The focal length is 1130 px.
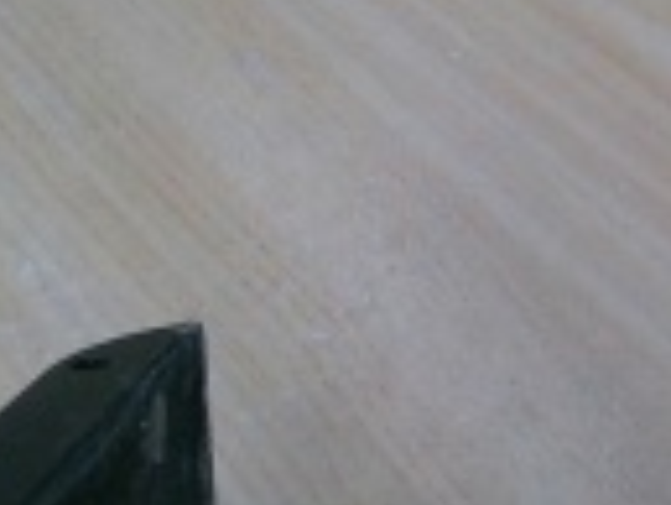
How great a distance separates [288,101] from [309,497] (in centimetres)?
5.6

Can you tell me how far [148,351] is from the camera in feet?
0.292

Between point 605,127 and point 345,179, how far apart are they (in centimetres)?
3.7

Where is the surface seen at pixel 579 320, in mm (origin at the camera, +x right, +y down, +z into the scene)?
(31, 9, 142)

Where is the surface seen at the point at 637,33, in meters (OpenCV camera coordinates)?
(0.045, -0.033, 0.164)

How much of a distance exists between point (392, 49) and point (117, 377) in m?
0.091

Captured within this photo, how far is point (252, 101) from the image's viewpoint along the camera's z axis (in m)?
0.160

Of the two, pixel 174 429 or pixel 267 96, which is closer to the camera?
pixel 174 429

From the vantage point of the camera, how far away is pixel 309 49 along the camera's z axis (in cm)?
16.4

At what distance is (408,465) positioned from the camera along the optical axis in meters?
0.133

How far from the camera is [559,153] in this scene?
0.154 meters

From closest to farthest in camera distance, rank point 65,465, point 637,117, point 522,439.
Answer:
point 65,465, point 522,439, point 637,117

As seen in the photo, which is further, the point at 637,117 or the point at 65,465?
the point at 637,117

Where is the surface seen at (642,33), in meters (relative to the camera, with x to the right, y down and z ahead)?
(0.046, -0.033, 0.164)

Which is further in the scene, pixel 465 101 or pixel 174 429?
pixel 465 101

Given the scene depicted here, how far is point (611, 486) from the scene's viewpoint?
0.131m

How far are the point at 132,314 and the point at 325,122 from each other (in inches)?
1.45

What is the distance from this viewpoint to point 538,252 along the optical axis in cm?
14.7

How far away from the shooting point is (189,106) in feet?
0.524

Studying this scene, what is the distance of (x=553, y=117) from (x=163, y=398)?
0.289 ft

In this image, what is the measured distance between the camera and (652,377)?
5.40 inches

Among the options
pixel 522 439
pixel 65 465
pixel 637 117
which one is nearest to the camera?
pixel 65 465

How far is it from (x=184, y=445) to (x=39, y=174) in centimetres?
7.3
